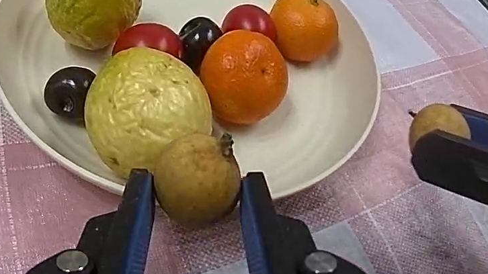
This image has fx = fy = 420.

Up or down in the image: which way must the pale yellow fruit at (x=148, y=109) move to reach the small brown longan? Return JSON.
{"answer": "down"}

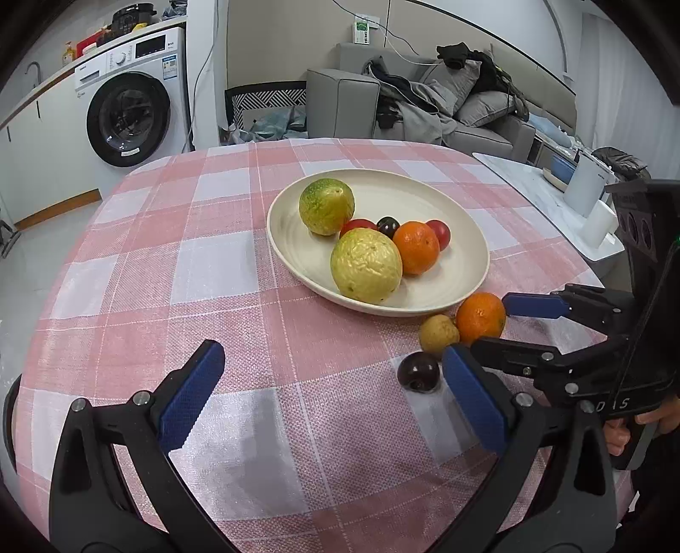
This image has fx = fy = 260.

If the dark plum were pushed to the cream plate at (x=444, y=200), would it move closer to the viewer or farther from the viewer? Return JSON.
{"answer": "farther"}

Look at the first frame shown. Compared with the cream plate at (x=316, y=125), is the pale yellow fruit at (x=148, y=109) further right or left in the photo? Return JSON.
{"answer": "left"}

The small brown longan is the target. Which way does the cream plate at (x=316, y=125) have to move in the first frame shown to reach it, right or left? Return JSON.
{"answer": "left"}

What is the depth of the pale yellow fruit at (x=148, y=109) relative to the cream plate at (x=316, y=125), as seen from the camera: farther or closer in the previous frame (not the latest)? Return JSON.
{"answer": "closer"}

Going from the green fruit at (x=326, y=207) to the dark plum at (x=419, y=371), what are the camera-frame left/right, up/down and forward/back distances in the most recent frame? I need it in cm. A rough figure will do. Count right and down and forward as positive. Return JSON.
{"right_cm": 5, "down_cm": 10, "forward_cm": -7}

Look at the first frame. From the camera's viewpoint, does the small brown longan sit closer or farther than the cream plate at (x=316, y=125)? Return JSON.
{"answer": "closer"}

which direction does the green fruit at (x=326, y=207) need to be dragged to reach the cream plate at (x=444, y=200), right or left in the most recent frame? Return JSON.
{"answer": "right"}

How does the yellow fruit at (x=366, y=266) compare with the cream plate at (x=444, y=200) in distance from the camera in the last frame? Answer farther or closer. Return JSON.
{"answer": "closer"}

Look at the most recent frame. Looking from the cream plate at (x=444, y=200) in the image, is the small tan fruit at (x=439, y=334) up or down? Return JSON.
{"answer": "down"}

